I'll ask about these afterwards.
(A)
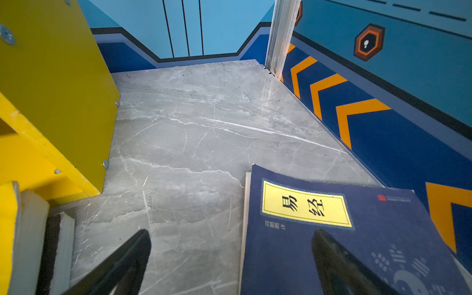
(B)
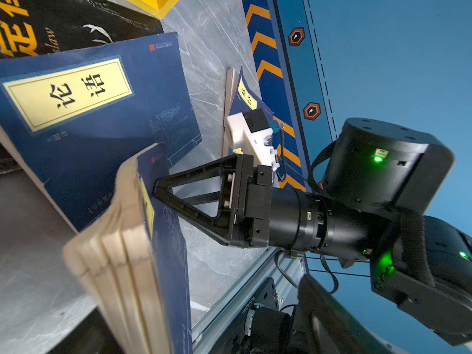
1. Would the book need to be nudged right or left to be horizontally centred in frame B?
right
